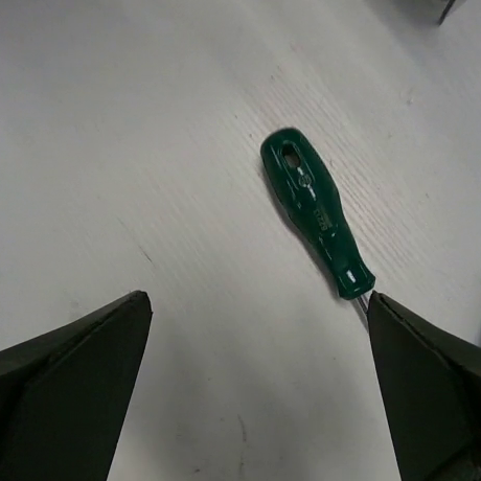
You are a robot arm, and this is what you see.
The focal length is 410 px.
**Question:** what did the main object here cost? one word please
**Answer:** unknown

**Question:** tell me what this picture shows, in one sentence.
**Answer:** a green-handled screwdriver lies on a pale, scuffed surface, with two dark gripper fingers at the bottom of the view.

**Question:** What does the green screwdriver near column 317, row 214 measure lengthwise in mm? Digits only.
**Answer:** 97

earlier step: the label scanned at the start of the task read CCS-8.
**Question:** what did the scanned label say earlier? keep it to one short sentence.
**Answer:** the label read CCS-8.

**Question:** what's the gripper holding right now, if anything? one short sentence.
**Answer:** it isn't holding anything.

